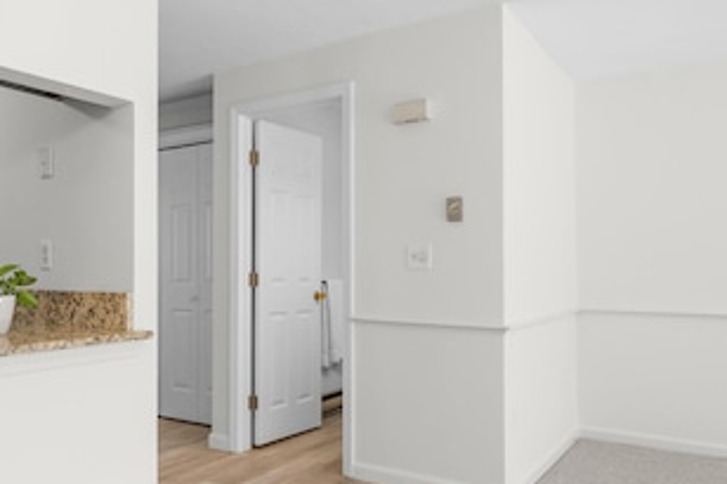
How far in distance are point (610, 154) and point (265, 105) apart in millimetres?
2278

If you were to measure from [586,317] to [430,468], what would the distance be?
73.9 inches

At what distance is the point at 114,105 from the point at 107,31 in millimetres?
257

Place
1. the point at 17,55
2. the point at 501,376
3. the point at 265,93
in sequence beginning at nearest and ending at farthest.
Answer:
the point at 17,55 → the point at 501,376 → the point at 265,93

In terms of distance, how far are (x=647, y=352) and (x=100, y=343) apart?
12.0 ft

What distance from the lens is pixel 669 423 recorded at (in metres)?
4.65

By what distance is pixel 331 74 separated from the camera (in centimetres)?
387

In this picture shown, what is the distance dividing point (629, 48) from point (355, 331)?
2.23m

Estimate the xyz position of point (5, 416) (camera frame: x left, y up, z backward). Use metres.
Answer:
(1.06, -0.52, -1.88)

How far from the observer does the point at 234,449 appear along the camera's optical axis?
4036mm

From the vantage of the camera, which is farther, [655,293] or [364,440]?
[655,293]

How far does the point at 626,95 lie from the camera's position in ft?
15.8

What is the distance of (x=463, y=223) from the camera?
11.3 feet

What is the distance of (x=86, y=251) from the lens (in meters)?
2.48

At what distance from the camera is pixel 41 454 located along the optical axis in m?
1.99

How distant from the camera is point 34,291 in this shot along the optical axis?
2577mm

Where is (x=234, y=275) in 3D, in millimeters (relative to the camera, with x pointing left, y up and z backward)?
(788, -200, -4072)

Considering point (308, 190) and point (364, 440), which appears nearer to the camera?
point (364, 440)

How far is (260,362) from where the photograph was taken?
4212mm

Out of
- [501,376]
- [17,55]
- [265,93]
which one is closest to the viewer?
[17,55]

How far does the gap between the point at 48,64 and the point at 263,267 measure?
90.6 inches

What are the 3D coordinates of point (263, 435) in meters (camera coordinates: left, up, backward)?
(0.64, -1.20, -4.20)
